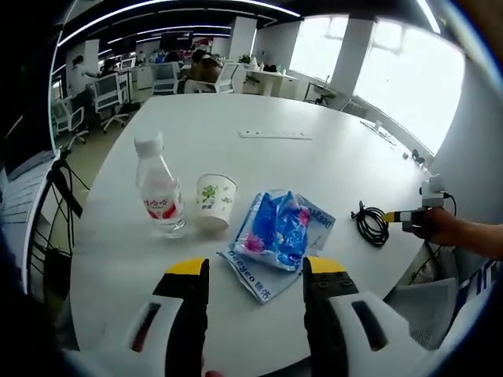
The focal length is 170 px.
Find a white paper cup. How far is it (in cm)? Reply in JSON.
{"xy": [217, 188], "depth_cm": 25.7}
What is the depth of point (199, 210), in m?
0.237
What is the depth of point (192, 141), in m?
0.450
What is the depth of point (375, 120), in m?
2.010
